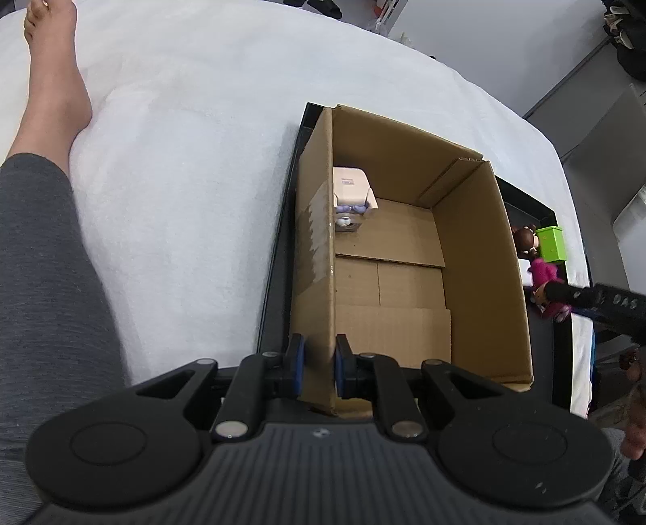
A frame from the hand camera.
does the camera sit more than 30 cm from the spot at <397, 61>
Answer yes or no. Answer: Yes
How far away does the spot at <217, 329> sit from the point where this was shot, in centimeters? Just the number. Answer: 23.1
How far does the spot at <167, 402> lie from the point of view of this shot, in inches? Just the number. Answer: 2.5
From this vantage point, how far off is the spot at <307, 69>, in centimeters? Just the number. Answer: 37.2
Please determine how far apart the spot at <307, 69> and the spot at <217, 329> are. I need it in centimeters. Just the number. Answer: 37.7
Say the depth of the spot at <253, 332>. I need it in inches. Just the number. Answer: 9.4
